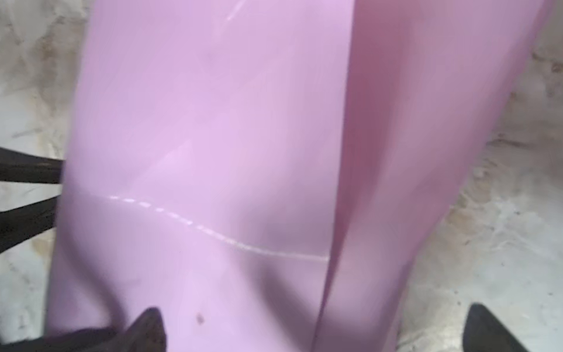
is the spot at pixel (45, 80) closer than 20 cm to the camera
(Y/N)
N
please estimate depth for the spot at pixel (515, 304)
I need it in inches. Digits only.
5.9
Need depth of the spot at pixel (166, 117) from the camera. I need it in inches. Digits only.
4.9
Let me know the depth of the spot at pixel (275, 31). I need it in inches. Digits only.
3.8
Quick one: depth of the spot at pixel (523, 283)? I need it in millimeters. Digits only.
146
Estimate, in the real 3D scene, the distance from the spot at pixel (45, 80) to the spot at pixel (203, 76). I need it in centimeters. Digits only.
27.7
